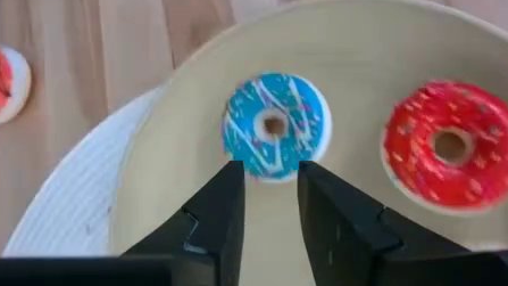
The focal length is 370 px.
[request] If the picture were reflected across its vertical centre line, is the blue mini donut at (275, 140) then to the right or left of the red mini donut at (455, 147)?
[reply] right
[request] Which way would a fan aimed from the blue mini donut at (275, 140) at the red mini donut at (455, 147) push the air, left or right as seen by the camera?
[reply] right
